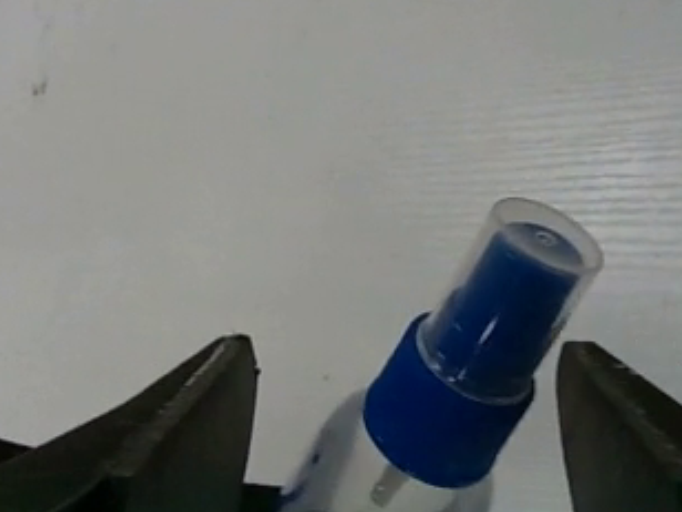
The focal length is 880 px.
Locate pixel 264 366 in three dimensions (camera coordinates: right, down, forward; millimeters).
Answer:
(-30, 44, 355)

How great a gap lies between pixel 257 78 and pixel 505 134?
12.9 cm

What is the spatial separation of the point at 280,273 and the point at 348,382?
56 millimetres

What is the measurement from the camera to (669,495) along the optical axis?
0.083 meters

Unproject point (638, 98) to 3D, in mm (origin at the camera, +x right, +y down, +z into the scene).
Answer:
(94, -50, 269)

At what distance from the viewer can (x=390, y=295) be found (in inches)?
12.58

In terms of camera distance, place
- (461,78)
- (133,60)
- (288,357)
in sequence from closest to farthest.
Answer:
(461,78) → (288,357) → (133,60)

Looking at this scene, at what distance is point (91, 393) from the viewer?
42.2 cm

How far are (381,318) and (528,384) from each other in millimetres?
188

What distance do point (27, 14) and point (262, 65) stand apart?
205 millimetres

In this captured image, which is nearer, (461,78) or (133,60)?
(461,78)

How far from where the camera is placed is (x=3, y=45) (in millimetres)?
524

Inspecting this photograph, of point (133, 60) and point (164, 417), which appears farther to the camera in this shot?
point (133, 60)

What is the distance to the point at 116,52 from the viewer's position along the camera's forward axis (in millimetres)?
450

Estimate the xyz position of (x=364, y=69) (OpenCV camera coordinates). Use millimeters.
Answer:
(9, -73, 343)

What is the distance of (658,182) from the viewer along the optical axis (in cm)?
26.1

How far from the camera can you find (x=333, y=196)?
0.344m

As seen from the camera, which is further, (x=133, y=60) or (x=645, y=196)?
(x=133, y=60)

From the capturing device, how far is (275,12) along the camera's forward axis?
38.0cm

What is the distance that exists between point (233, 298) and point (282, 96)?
8.7 cm

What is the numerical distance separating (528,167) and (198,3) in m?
0.200

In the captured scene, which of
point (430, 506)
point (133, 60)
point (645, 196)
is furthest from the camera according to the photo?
point (133, 60)

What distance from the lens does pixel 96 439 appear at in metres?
0.100
